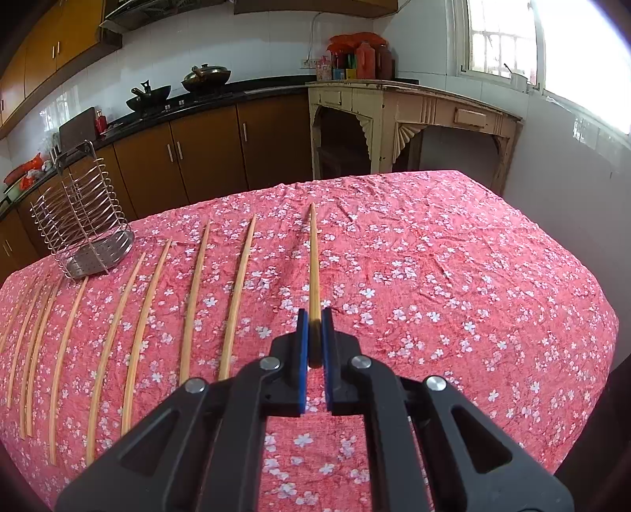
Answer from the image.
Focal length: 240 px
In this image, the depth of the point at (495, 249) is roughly 0.25 meters.
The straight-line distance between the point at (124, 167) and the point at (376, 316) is 1.45 meters.
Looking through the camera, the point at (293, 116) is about 1.15 meters away.
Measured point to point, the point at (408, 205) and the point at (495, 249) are 0.14 meters apart.
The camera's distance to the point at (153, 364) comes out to 0.15 meters.
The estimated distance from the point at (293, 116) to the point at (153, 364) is 1.31 meters.
